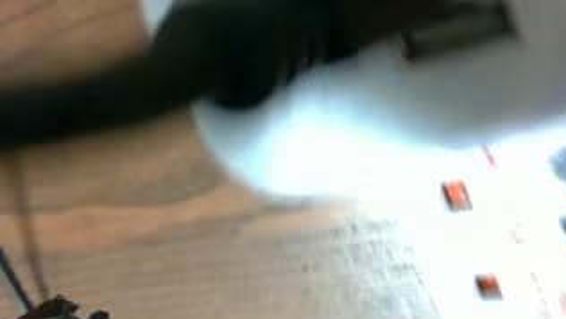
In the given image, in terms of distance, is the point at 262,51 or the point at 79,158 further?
the point at 79,158

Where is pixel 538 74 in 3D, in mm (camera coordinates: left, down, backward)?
(-29, -10, -63)

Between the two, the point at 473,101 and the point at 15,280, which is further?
the point at 15,280

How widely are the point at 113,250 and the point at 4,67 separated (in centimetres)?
6.7

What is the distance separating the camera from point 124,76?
165 mm

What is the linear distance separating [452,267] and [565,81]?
6.6 centimetres

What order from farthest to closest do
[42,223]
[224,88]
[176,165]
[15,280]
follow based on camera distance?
[15,280] → [42,223] → [176,165] → [224,88]

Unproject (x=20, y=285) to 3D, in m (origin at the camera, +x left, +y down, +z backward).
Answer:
(0.097, 0.047, -0.232)

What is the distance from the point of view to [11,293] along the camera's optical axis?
0.24 metres

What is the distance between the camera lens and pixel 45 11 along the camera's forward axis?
0.542ft

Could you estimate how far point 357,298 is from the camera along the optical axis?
0.556 ft

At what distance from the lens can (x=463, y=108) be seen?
6.8 centimetres

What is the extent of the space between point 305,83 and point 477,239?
59mm

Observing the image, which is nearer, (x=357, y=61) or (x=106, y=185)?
(x=357, y=61)

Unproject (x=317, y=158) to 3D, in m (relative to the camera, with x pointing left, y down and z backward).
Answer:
(-0.005, 0.000, -0.082)

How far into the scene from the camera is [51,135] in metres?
0.19

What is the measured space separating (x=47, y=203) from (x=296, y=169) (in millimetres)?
143

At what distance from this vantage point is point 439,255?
12.1 cm

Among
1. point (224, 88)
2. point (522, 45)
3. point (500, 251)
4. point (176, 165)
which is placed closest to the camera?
point (522, 45)

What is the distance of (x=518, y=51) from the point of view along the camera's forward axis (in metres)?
0.06

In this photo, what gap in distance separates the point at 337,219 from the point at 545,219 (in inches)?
2.50

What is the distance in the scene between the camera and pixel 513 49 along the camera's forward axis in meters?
0.06
